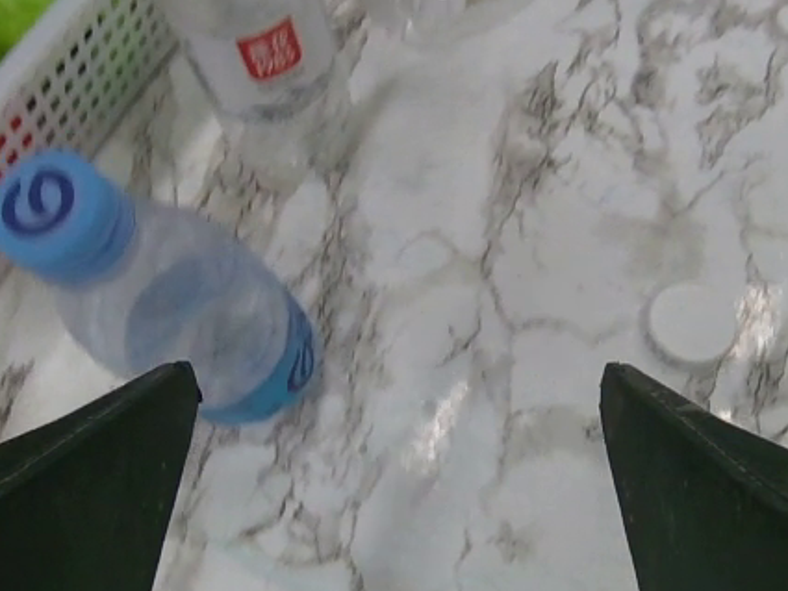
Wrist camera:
<question>To tow the blue cap near <60, 217> toward the nearer side edge of the picture, do you pull it left?</question>
<answer>yes</answer>
<question>Is it false that the white cap near <690, 317> sits left of the photo's centre?</question>
<answer>yes</answer>
<question>If the two were slid sideways, each keeping its distance from the camera, until they overlapped in the picture, which of the blue cap near <60, 217> or the white cap near <690, 317> would be on top?</question>
<answer>the blue cap</answer>
<question>Dragging both straight at the camera, does the blue cap near <60, 217> reach it after the white cap near <690, 317>?</question>
<answer>no</answer>
<question>Would packing the bottle near <154, 286> away shrink the tally of items right of the gripper in the camera's view?</question>
<answer>no</answer>
<question>Would nudging the camera rightward bring the bottle near <154, 286> closer to the middle of the view?</question>
<answer>no</answer>
